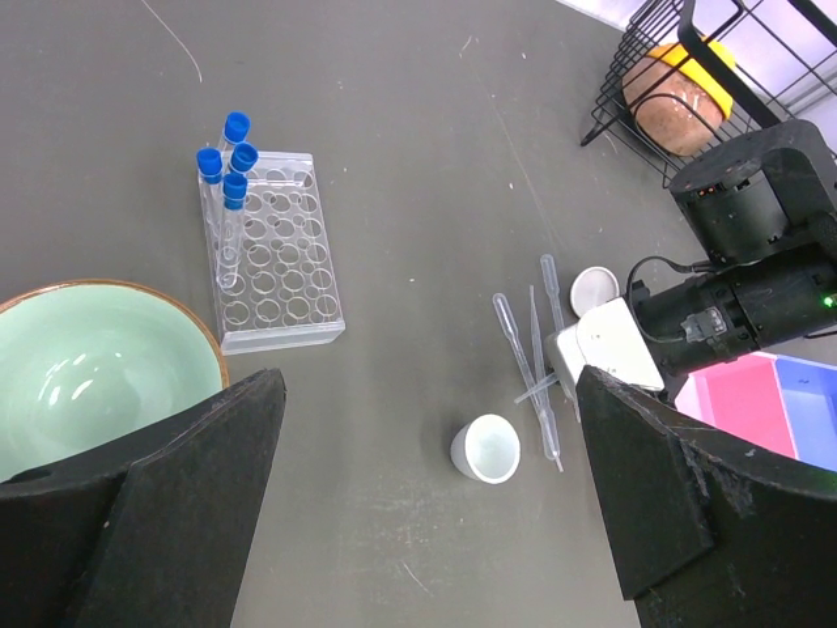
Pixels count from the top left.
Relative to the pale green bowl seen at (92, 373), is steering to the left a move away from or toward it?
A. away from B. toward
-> B
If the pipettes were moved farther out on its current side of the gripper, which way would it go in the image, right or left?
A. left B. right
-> B
